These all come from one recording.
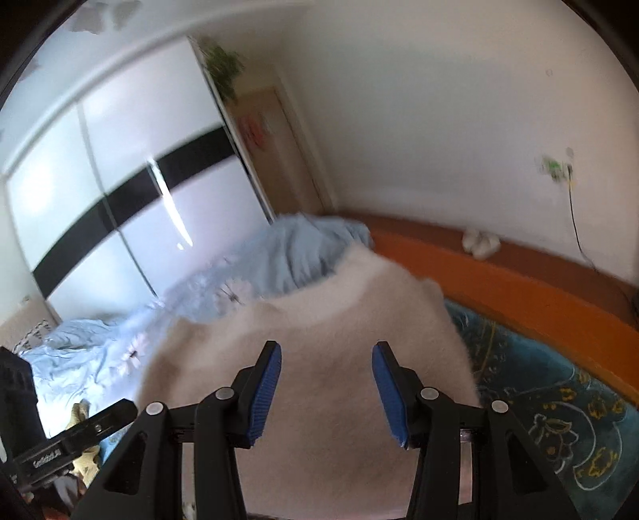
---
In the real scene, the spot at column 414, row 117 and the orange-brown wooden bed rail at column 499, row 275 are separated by 1.51 m, point to point.
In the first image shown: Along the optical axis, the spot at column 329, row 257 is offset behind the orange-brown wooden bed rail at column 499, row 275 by 0.21 m.
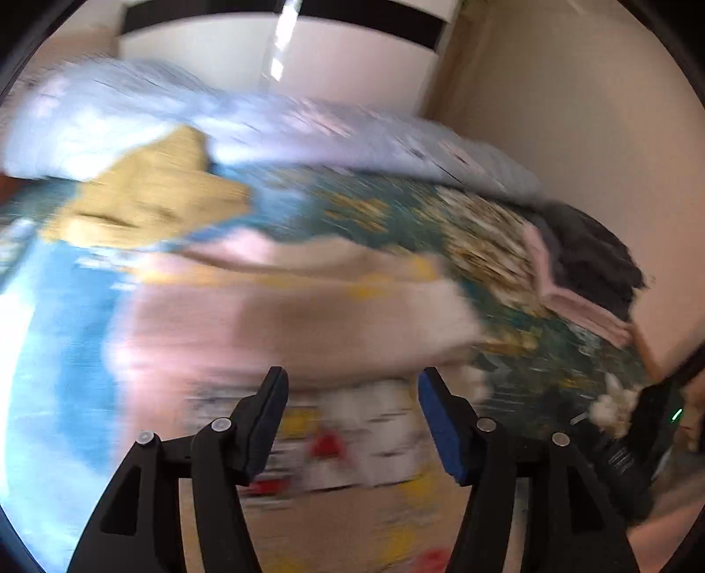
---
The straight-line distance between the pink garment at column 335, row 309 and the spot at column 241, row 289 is 0.08 m.
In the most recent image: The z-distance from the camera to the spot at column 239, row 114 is 0.38 m.
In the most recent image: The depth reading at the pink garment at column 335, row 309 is 0.21 m.
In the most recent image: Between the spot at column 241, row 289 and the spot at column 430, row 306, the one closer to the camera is the spot at column 241, row 289.
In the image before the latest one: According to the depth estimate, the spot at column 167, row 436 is 0.05 m from the camera.
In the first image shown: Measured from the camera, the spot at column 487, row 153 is 1.08 m away.
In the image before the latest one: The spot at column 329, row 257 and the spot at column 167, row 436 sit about 0.62 m from each other.
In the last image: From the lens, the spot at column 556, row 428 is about 0.20 m away.
